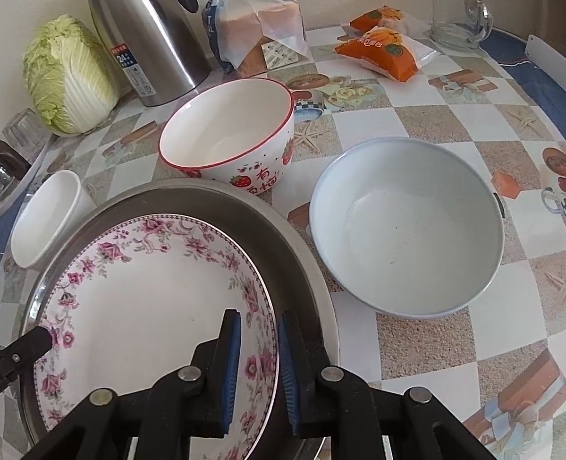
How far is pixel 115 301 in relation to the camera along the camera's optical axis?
0.18 m

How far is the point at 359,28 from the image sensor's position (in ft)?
1.15

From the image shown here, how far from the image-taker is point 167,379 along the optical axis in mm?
71

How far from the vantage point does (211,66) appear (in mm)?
408

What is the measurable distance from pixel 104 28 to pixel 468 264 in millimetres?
474

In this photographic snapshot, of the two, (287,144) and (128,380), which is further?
(287,144)

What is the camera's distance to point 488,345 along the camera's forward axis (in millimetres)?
143

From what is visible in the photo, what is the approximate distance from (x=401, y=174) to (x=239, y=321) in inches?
5.48

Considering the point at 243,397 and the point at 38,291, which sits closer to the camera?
the point at 243,397

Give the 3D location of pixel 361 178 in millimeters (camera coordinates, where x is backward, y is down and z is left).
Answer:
(-181, -33, -51)

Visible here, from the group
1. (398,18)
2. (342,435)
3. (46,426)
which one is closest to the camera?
(342,435)

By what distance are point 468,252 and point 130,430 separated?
18.2cm

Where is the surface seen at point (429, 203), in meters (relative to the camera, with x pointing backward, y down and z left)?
(-0.176, -0.018, -0.098)

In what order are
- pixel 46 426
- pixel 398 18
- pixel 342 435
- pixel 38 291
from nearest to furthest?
pixel 342 435
pixel 46 426
pixel 38 291
pixel 398 18

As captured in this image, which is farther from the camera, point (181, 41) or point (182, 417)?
point (181, 41)

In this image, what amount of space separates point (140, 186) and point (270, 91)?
0.434 feet

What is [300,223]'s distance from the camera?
0.22 metres

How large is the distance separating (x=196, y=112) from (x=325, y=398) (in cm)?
24.9

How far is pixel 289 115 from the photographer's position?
19.4cm

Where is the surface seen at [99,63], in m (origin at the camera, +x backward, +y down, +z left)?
(-0.331, -0.268, 0.278)

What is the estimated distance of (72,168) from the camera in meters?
0.35

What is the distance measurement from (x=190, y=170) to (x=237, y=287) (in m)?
0.09

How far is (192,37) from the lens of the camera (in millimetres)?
343
